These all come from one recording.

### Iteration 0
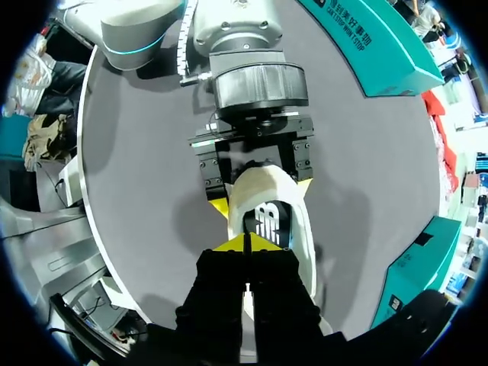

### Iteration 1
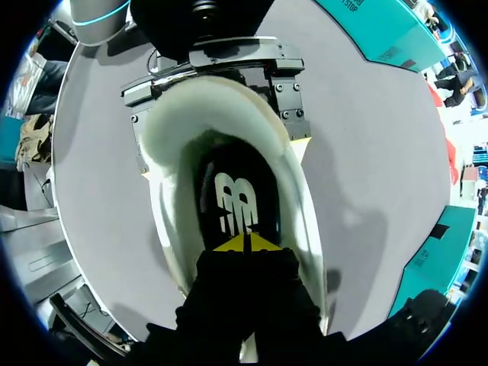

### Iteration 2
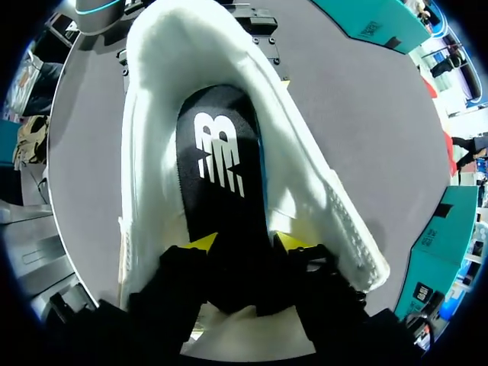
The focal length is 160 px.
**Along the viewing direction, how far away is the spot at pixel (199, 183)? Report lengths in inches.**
The depth is 4.3 inches.

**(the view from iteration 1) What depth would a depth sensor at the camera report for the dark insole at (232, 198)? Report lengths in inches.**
Roughly 4.4 inches.

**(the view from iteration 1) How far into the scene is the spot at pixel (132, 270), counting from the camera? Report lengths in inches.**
Roughly 5.9 inches from the viewpoint.

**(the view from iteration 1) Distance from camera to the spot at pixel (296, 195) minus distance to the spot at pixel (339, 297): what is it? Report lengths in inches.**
Estimated -3.6 inches.

